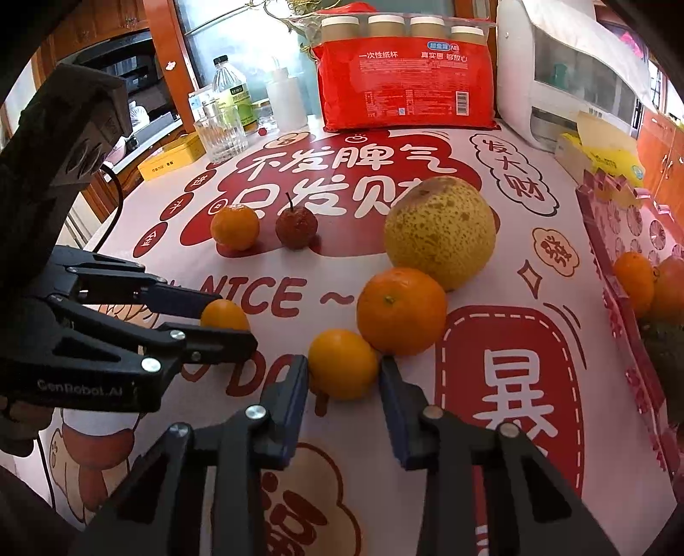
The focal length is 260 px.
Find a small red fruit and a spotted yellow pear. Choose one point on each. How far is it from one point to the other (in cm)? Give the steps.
Small red fruit: pixel (296, 228), depth ~ 18.4 cm
Spotted yellow pear: pixel (440, 231), depth ~ 11.9 cm
Gap in the image plane ~ 8.3 cm
Depth gap = 18.4 - 11.9 = 6.5 cm
Distance = sqrt(gap in the image plane**2 + depth gap**2) = sqrt(8.3**2 + 6.5**2) = 10.5 cm
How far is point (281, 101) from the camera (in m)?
0.366
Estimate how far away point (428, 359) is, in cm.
13.3
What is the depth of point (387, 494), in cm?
9.4
